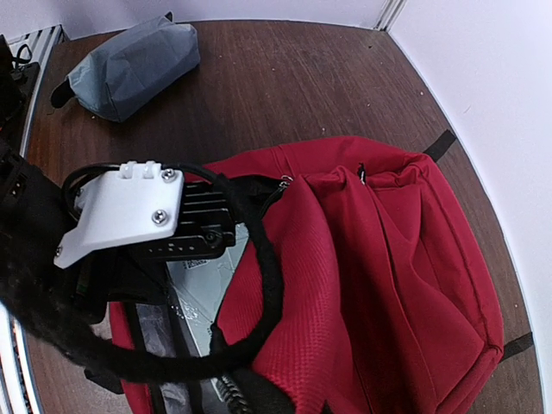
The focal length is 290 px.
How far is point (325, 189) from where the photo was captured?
0.260 metres

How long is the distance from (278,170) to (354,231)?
0.369 feet

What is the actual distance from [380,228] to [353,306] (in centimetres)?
6.9

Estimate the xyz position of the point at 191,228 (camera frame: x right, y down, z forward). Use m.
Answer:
(-0.038, 0.010, 0.119)

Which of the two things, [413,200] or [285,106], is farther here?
[285,106]

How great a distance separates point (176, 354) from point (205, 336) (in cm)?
3.2

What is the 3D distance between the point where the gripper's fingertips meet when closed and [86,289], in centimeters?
10.6

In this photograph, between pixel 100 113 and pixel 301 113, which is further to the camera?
pixel 301 113

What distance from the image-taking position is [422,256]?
0.296m

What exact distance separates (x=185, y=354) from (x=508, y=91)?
1.981 ft

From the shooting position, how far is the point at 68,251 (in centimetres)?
11.2

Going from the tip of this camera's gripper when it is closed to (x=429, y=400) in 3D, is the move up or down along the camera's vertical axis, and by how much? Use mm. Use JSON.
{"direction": "down", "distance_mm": 100}

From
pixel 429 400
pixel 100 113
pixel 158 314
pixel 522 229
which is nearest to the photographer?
pixel 429 400

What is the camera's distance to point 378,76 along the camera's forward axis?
1.599 feet

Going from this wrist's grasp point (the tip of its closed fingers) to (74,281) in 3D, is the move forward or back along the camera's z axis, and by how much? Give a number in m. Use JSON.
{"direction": "forward", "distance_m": 0.025}

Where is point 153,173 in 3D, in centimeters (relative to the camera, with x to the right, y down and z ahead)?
(-6.1, -1.5, 13.1)

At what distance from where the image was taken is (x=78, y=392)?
0.202 m

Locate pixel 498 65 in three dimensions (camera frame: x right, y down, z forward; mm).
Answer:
(389, -248, 378)

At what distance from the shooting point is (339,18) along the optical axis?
57.4 centimetres

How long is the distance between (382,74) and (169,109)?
1.268 ft

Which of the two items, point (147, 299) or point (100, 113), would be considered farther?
point (100, 113)

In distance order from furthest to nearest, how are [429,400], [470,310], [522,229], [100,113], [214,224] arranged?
[522,229] > [100,113] > [470,310] > [429,400] > [214,224]

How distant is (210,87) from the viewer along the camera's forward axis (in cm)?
38.2

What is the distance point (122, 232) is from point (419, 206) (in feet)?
0.936

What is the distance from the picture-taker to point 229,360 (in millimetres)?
73

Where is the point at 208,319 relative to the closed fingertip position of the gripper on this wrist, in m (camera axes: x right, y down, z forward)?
(-0.065, 0.045, 0.145)

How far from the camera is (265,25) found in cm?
47.3
